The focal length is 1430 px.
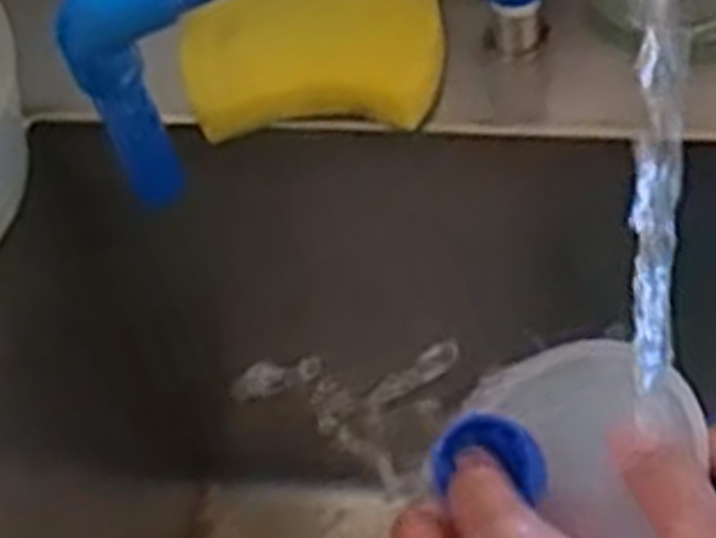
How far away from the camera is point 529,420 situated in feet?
1.839

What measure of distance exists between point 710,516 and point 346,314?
43.3 cm

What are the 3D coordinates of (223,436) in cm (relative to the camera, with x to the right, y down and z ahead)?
(-8.0, 9.9, 87.0)

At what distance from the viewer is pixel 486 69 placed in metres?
0.602

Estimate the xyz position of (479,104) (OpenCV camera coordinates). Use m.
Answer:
(0.052, -0.070, 0.606)

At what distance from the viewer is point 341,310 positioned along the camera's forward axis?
0.875 metres

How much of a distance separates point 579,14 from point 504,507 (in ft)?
0.680

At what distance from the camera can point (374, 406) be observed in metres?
0.674

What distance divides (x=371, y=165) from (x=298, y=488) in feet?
0.688

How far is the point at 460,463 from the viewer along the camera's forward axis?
1.765 ft

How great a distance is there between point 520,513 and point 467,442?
1.97 inches

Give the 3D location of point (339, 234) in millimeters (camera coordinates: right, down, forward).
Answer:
(-11, -21, 861)

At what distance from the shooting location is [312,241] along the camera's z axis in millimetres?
862

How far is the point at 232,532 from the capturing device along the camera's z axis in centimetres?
89.3

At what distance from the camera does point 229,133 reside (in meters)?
0.575

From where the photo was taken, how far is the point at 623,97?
1.959 feet
